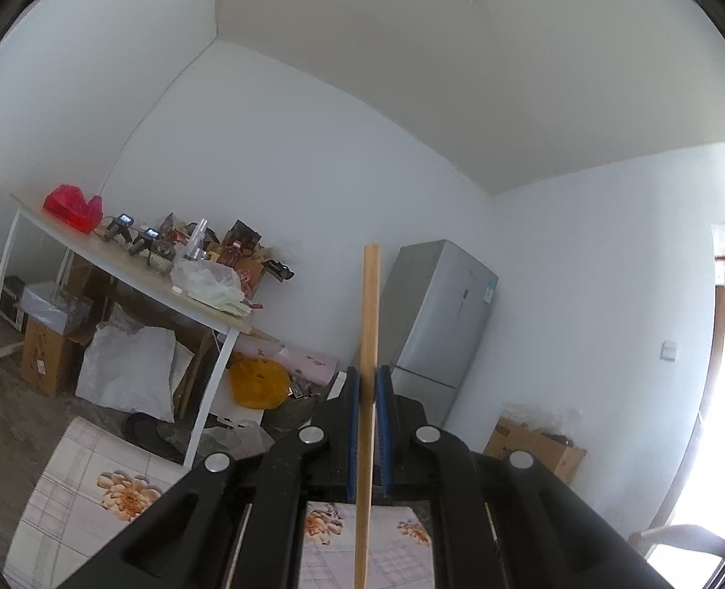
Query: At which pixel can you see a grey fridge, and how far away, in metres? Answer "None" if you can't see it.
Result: <436, 318>, 1.86 metres
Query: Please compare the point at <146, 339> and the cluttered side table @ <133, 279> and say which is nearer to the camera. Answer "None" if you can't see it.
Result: The cluttered side table @ <133, 279>
